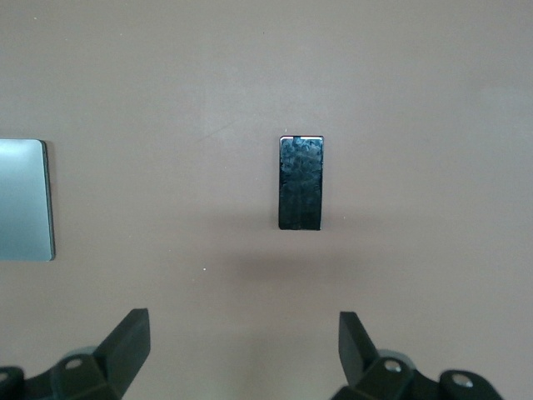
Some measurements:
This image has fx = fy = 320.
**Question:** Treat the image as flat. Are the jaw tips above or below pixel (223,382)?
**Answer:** above

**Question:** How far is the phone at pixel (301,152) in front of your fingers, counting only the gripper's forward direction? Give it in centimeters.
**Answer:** 38.0 cm

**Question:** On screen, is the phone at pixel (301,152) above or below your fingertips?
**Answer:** above

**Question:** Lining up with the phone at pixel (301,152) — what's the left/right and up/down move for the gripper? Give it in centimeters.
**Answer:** right: 6.8 cm, up: 9.7 cm

